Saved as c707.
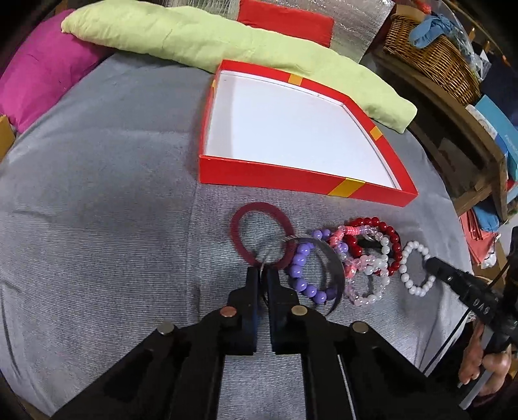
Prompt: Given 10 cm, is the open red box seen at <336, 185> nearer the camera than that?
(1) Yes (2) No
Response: 2

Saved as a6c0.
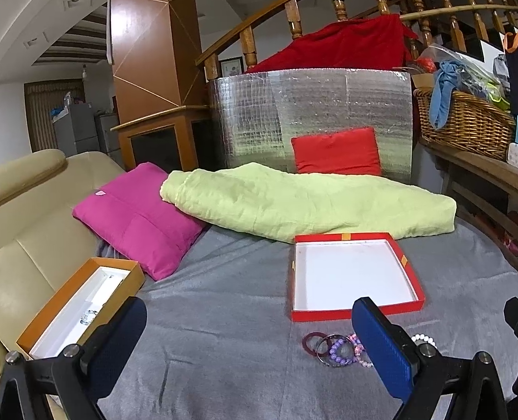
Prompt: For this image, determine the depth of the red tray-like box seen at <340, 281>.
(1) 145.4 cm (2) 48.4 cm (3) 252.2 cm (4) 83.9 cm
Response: 2

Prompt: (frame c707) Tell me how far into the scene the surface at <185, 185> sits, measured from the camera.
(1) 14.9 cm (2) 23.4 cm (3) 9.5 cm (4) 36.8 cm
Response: 1

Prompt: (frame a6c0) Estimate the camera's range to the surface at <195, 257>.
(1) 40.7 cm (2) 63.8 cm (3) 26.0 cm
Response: 2

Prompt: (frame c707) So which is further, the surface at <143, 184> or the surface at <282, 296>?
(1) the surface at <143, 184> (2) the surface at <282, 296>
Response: 1

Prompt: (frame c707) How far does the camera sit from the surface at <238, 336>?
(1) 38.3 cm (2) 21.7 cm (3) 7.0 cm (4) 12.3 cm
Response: 3

